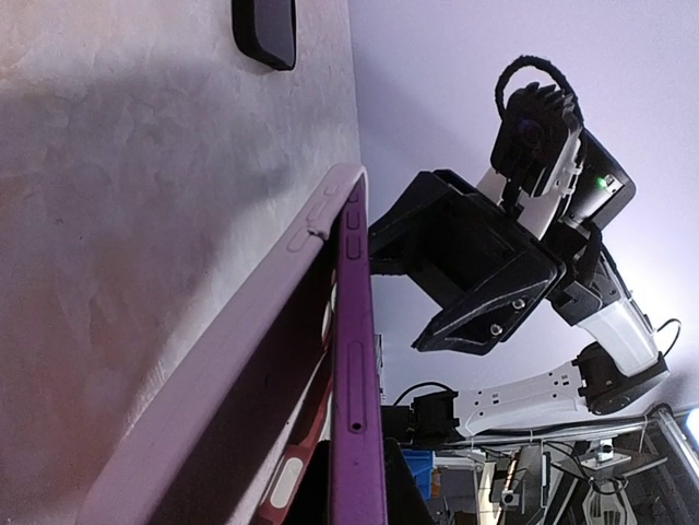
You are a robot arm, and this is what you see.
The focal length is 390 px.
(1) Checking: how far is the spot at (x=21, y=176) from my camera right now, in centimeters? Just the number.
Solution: 6.6
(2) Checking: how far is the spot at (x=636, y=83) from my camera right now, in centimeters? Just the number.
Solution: 52.1
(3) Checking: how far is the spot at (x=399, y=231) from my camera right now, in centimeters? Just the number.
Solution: 21.4
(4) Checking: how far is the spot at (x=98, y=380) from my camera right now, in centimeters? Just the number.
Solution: 9.1
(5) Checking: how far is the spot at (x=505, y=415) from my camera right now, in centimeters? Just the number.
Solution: 48.0
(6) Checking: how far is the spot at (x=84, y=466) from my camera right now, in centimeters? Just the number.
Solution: 7.9
